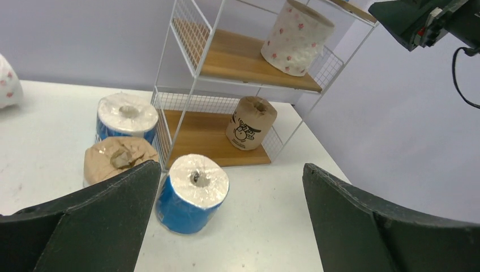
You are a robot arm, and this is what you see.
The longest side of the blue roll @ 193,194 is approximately 6 in.
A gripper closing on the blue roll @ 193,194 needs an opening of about 4 in.
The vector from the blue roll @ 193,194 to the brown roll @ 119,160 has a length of 5 in.
